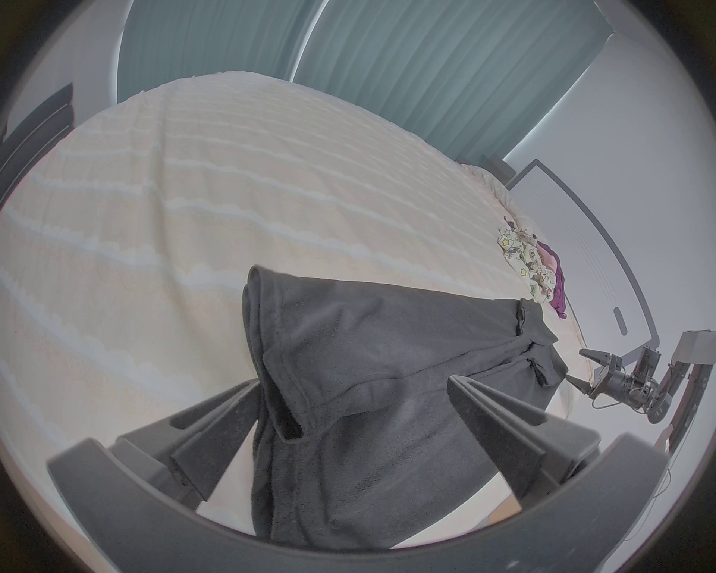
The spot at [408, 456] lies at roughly 112 mm from the camera.
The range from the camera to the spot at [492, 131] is 1150 mm.
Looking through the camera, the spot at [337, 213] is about 231 mm away.
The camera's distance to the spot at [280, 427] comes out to 92 mm.
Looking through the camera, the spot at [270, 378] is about 102 mm away.
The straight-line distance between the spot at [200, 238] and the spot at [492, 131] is 2085 mm.
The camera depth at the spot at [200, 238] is 135 mm.
